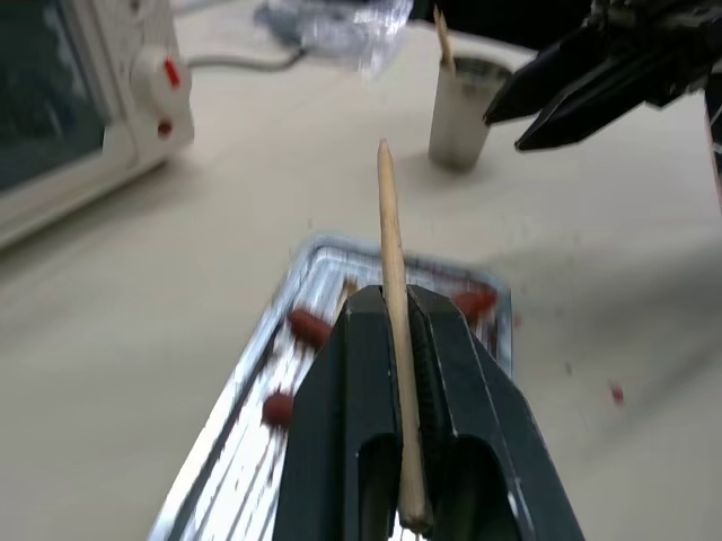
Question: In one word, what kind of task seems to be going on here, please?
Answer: Cooking

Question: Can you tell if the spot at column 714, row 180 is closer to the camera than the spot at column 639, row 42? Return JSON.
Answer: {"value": false}

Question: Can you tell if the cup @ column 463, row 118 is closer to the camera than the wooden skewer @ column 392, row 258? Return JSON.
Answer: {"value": false}

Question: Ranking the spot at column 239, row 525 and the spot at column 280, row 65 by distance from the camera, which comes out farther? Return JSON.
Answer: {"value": "spot at column 280, row 65"}

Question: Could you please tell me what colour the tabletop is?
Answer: Off-white

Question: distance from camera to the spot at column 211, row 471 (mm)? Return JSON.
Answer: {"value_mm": 189}

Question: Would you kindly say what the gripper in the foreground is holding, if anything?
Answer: It is holding a thin, pointed wooden stick.

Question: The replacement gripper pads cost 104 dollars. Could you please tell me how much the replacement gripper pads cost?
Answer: The replacement gripper pads cost 104 dollars.

